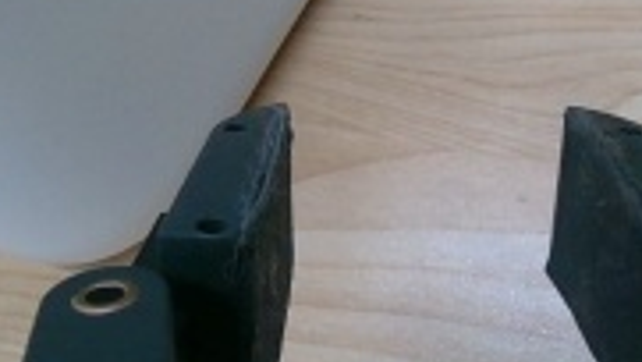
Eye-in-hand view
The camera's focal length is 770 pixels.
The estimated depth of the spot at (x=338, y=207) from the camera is 192 millimetres.
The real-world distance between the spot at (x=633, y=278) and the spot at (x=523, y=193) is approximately 99 millimetres.
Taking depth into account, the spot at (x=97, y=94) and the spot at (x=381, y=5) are 97 millimetres apart.
